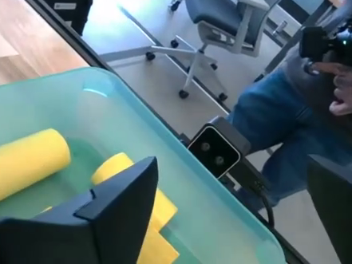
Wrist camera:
Is moving up or moving down in the wrist cam view what aims the gripper at the yellow cylinder @ (8, 171)?
down
Forward gap along the tool axis between gripper tips and the yellow cylinder @ (8, 171)? Use metres. Just the number.
0.031
L/R offset to the yellow cylinder @ (8, 171) from the tips? Use metres.
0.124 to the left
